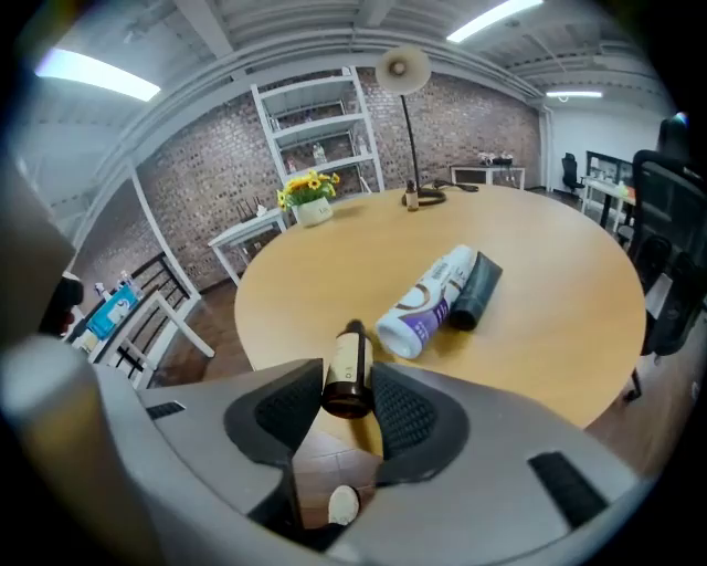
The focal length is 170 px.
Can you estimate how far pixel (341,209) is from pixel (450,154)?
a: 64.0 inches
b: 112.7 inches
b: 112.7 inches
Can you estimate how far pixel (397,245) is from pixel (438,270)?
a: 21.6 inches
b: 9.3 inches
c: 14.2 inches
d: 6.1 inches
d: 6.1 inches
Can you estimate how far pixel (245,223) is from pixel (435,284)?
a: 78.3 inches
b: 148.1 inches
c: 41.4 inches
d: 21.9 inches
a: 78.3 inches
